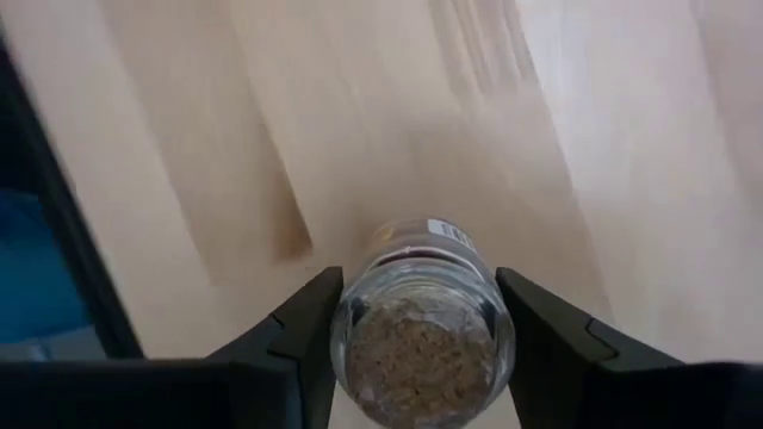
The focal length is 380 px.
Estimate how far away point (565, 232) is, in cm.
13.0
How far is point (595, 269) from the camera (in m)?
0.130
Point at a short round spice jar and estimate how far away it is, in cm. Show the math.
Pixel: (420, 324)
Opposite edges: (333, 323), (512, 323)
Span in the image = 512 - 333 = 179 px
Physical span ≈ 3.5 cm
Depth = focal length * physical span / span in the image = 380 * 3.5 / 179 = 7.4 cm
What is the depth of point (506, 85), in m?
0.126
